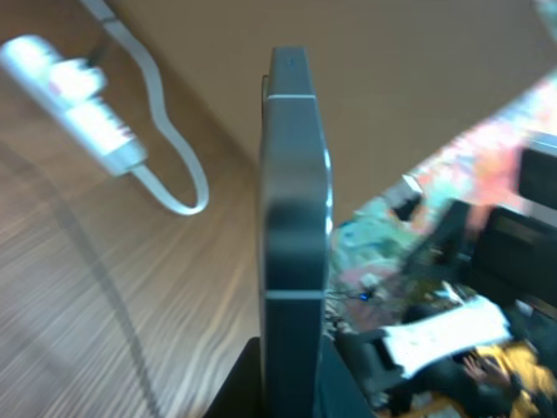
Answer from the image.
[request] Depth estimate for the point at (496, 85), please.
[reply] 84.1 cm.
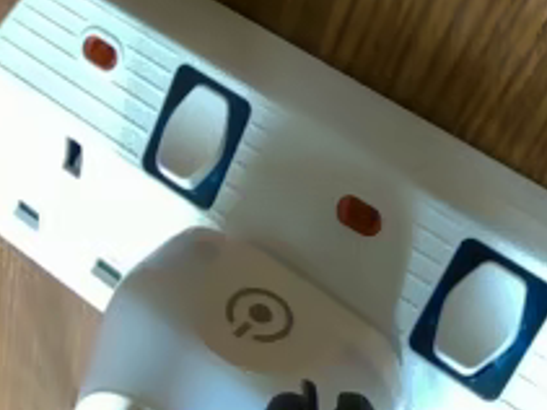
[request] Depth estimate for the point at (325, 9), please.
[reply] 14.1 cm.
